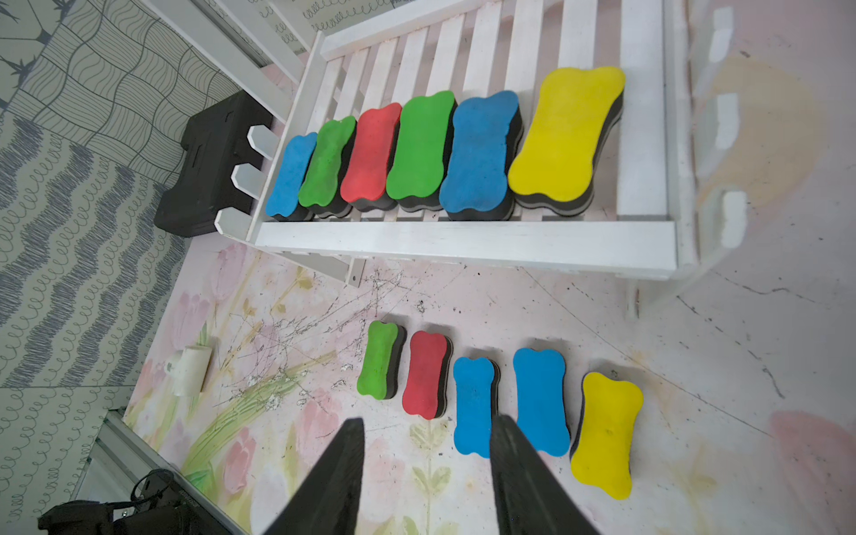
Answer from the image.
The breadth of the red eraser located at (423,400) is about 4 centimeters.
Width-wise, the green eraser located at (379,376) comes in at 4 centimeters.
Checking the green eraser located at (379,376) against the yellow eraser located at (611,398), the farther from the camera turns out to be the green eraser.
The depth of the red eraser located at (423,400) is 28 centimeters.
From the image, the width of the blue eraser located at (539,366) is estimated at 3 centimeters.
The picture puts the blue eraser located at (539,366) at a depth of 24 centimeters.
